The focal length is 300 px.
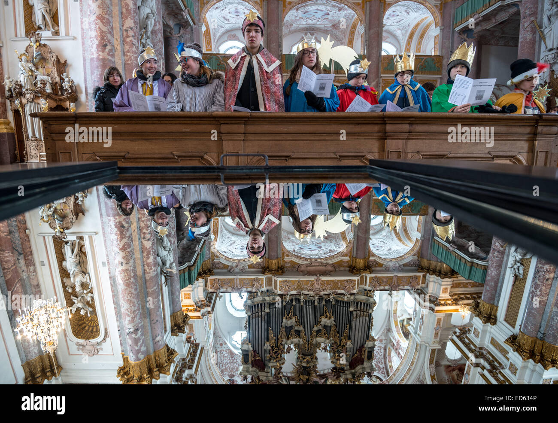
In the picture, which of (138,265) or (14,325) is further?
(138,265)

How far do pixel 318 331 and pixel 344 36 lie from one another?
1568 centimetres

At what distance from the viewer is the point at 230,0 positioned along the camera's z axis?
10.2 metres

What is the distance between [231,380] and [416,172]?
112 centimetres

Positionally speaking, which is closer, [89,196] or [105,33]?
[89,196]

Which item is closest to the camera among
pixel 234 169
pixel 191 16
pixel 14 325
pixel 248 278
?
pixel 14 325

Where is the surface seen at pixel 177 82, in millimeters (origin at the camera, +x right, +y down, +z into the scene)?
(-1286, -1630, 3781)

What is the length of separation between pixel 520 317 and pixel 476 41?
1283 cm

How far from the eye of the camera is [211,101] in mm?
3779

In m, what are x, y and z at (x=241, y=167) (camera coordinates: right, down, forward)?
(-0.28, -0.32, 2.22)

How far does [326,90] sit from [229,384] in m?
3.52

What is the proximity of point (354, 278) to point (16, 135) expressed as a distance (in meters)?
5.67

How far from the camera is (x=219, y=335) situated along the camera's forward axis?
0.84 m

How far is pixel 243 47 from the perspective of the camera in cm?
365

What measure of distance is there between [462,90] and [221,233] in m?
3.51

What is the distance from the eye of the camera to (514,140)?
3432mm

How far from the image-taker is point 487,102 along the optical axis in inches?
145

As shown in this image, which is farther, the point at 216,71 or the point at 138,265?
the point at 216,71

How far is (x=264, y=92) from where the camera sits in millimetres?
3732

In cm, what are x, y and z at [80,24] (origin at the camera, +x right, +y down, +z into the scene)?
(-277, -262, 420)

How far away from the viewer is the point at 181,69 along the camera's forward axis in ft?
12.1

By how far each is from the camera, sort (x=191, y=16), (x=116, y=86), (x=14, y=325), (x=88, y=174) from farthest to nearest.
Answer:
(x=191, y=16)
(x=116, y=86)
(x=88, y=174)
(x=14, y=325)

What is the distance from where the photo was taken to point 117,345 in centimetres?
114
